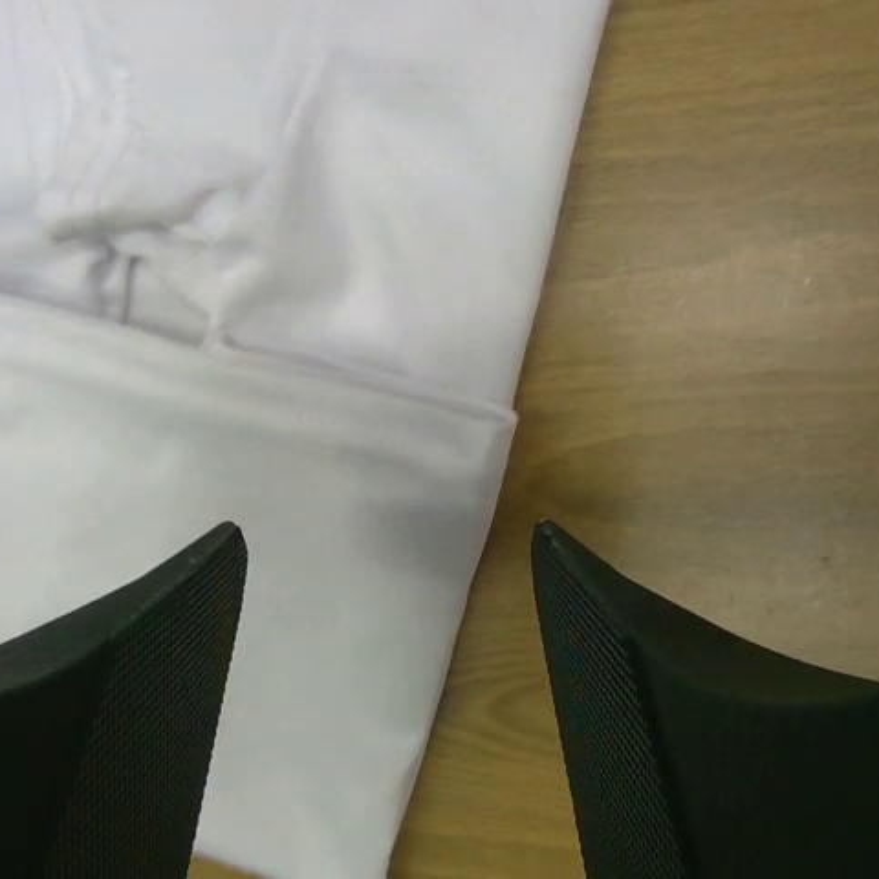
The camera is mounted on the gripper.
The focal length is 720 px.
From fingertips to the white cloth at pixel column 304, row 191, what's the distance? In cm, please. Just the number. 10.9
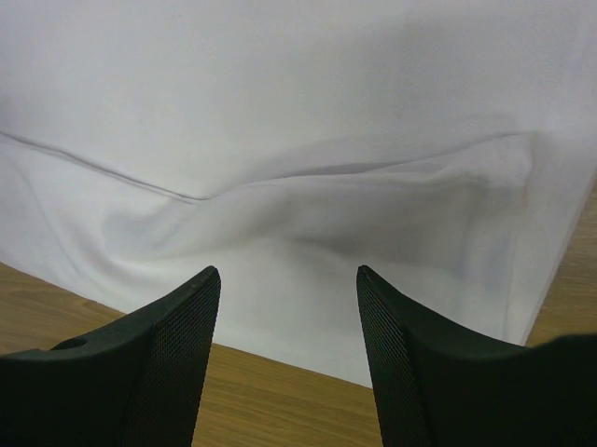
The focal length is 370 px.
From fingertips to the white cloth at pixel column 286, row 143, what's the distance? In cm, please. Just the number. 5.8
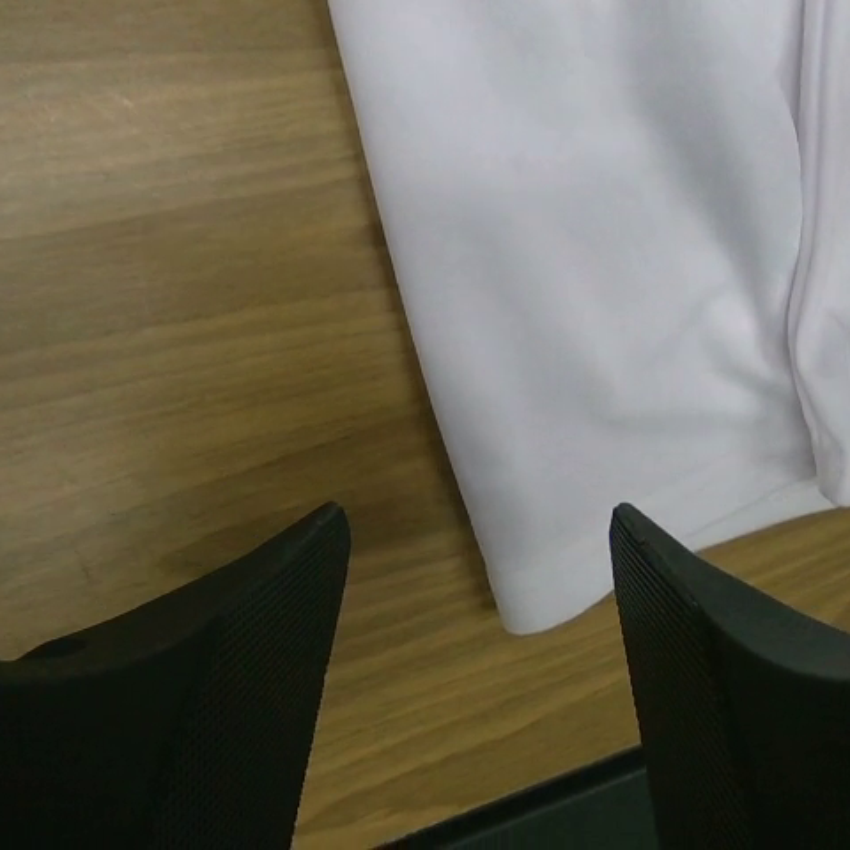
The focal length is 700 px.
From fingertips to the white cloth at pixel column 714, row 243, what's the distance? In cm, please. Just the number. 10.4
